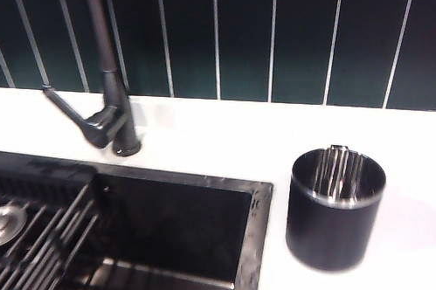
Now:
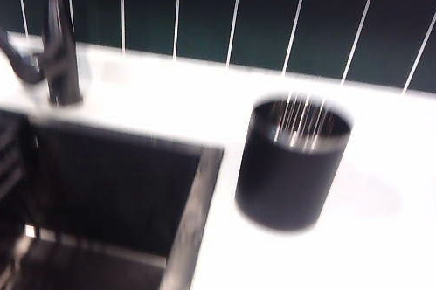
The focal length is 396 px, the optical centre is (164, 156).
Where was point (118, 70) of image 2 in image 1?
[169, 114]
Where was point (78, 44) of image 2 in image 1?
[131, 97]
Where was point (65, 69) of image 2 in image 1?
[123, 123]
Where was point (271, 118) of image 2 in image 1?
[310, 171]
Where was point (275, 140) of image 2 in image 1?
[315, 196]
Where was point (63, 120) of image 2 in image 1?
[126, 167]
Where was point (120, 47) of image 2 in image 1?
[169, 96]
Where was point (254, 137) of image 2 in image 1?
[296, 191]
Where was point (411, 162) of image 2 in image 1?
out of view
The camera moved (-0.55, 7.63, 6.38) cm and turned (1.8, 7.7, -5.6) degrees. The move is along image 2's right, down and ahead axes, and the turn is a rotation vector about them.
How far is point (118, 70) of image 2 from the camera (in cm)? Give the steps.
Same point in image 1: (169, 114)
Lens distortion: small
Without the rotation = (169, 114) rotated by (-1.8, -7.7, 5.6) degrees = (119, 124)
Disparity in y = 124 - 70 = 54 px
Pixels from centre = 124 - 156 = -32 px
Depth = (focal length · move down - pixels from centre · move ahead) / disparity = (396 · 7.63 - (-32) · 6.38) / 54 = (3021.48 - (-204.16)) / 54 = 3225.64 / 54 = 59.7 cm
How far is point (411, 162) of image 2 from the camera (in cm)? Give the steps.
Same point in image 1: out of view, so can't triangulate
Depth by eye ≈ 48.5 cm
